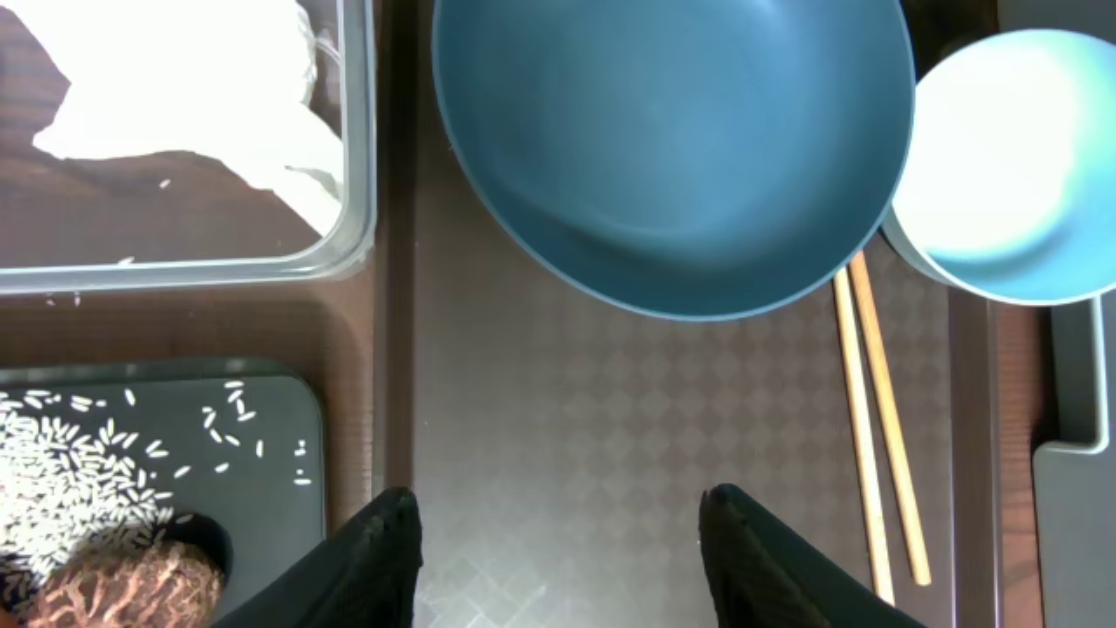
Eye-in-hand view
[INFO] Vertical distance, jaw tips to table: 157 millimetres
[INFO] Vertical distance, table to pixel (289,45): 19 millimetres
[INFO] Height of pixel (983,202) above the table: 18 millimetres
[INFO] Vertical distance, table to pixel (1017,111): 34 millimetres
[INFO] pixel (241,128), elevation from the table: 27 millimetres
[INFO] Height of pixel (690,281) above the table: 24 millimetres
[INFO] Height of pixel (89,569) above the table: 17 millimetres
